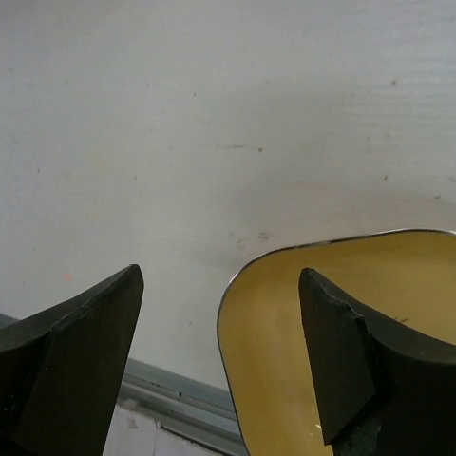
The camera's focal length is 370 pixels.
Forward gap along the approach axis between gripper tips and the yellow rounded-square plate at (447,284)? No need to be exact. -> 8mm
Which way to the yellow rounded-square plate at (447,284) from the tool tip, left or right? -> Right
